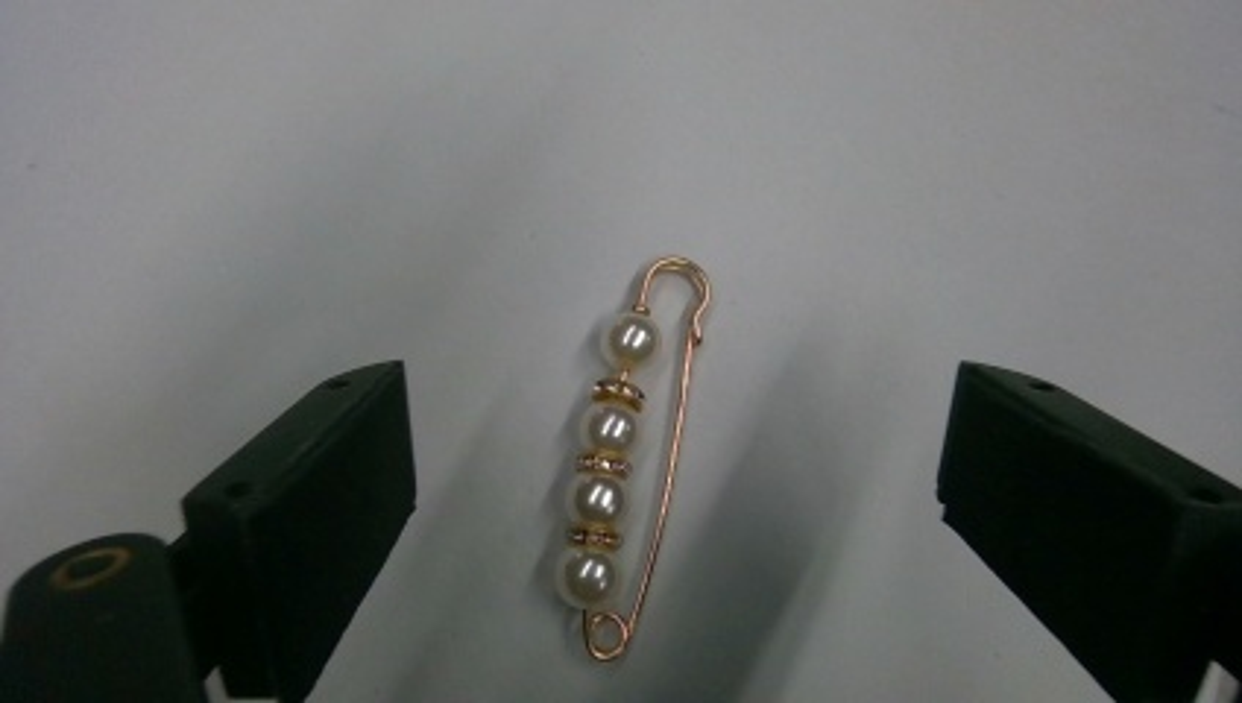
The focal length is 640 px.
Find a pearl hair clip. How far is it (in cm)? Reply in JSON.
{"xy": [587, 578], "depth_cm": 11.0}
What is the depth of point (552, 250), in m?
0.133
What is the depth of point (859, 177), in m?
0.145
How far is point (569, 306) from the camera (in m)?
0.130
